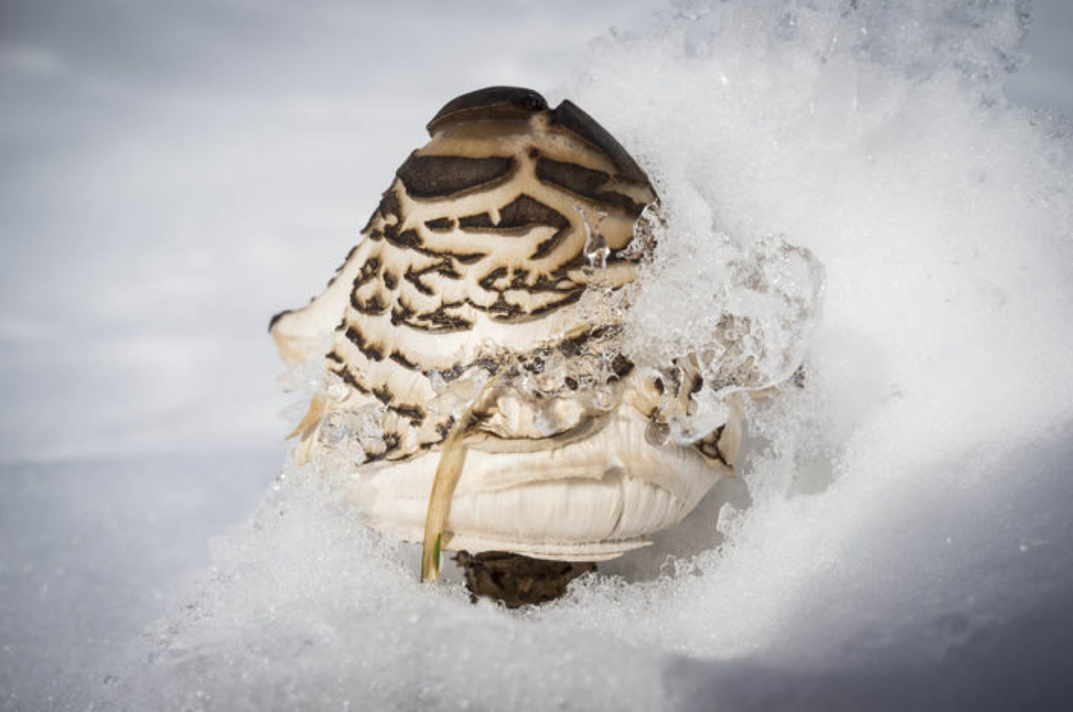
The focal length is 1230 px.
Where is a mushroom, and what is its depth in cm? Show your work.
Pixel: (504, 352)
Edge pixels: (472, 96), (531, 598)
Apparent size = √((531 − 472)² + (598 − 96)²) = 505 px
True size ≈ 7.5 cm
Depth = focal length × true size ÷ apparent size = 1230 × 7.5 ÷ 505 = 18.3 cm
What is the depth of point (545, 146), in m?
0.187
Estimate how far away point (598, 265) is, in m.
0.183
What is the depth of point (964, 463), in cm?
18.5
